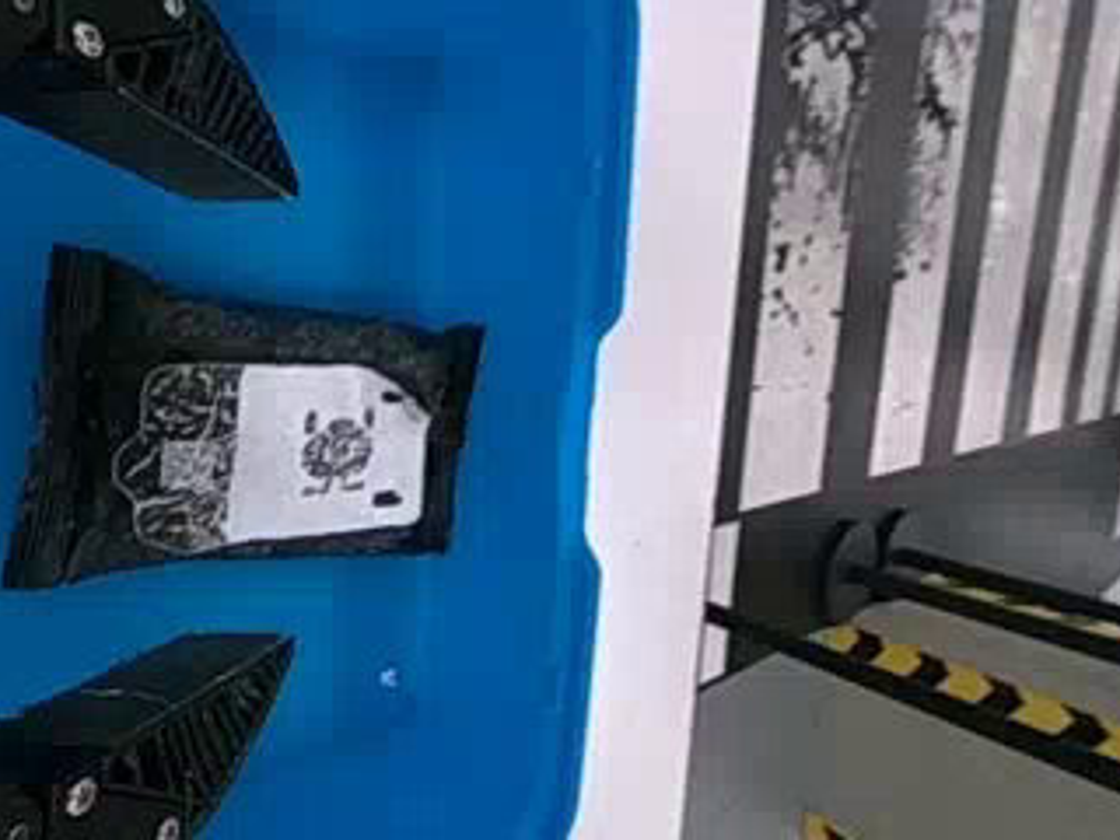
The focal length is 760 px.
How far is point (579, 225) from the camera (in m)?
0.252
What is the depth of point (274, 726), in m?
0.275
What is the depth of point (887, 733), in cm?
223.1
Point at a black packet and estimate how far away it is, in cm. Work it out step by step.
Position in the image: (253, 428)
Edge pixels: (40, 417), (454, 484)
Size in the image = √((454 − 40)² + (484 − 417)²) = 419 px
Real size ≈ 13.1 cm
Distance = focal length × real size / size in the image = 760 × 13.1 / 419 = 23.8 cm
